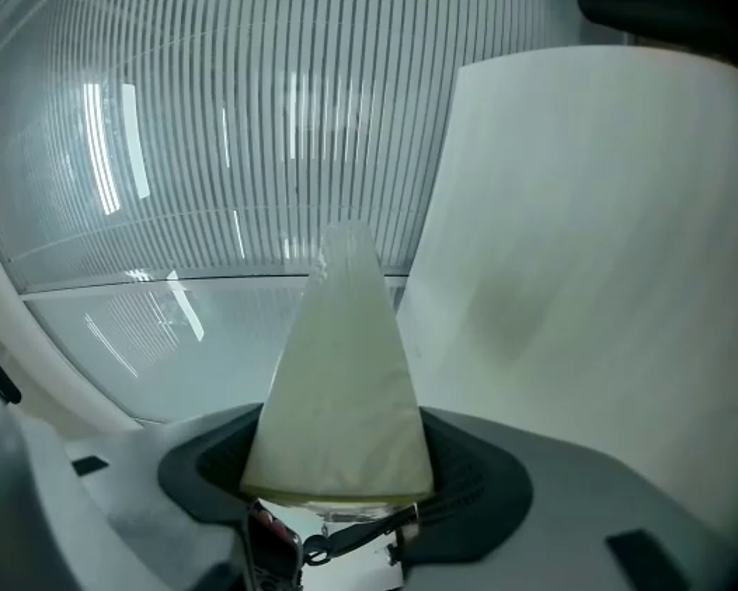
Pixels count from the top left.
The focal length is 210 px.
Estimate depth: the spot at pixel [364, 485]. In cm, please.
6 cm
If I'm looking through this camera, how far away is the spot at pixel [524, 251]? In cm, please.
21 cm
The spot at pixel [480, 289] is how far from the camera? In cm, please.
28 cm
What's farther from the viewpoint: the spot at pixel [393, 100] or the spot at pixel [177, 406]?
the spot at pixel [177, 406]
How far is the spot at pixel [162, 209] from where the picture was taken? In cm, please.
30 cm
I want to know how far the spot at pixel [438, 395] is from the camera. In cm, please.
37 cm
